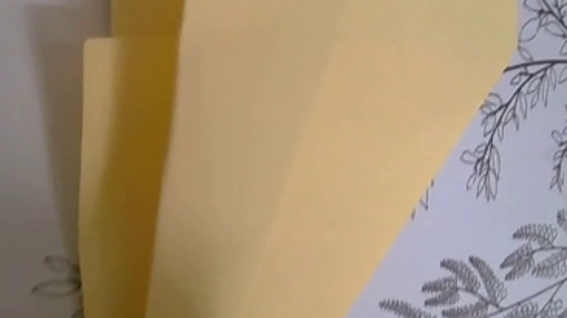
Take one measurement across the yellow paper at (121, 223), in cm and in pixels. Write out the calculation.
Real span ~ 1.0 cm
Edge pixels: (79, 222), (151, 224)
Apparent span = sqrt((151 - 79)**2 + (224 - 222)**2) = 72 px
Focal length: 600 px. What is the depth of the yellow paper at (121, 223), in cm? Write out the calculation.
Depth = focal length * real span / apparent span = 600 * 1.0 / 72 = 8.3 cm
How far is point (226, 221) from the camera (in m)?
0.092
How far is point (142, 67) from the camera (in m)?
0.083
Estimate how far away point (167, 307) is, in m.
0.088
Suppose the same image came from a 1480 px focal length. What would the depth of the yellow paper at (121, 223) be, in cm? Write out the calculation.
Depth = focal length * real span / apparent span = 1480 * 1.0 / 72 = 20.6 cm
